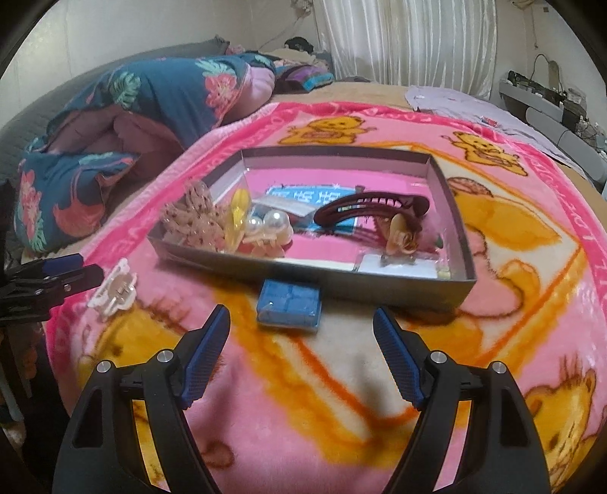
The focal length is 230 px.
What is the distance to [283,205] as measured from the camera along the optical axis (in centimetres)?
23.9

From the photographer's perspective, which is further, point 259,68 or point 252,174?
point 259,68

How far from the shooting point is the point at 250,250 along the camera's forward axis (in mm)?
214

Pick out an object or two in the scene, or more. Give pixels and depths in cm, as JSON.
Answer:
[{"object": "blue packet", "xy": [288, 306], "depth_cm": 15.2}, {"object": "dark red hair clip", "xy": [370, 211], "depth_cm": 19.6}, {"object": "tray", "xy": [394, 282], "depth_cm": 14.2}]

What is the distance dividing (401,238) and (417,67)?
2694 mm

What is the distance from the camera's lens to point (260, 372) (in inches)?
5.42

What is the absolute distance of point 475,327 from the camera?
0.14 meters

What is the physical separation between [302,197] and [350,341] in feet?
0.60

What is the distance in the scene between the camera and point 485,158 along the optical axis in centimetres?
33.6

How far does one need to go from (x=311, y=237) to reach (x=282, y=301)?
9.1cm

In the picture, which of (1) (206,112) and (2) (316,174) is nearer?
(2) (316,174)

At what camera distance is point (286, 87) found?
1.05m

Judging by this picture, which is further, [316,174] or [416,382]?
[316,174]

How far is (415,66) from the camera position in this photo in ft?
5.48

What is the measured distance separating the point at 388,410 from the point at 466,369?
6.9cm

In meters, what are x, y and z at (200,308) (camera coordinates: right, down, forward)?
(-0.087, 0.051, 0.184)

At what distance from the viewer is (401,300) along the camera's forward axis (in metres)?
0.15

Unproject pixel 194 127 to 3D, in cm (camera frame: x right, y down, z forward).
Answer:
(-25.1, -28.8, 45.3)
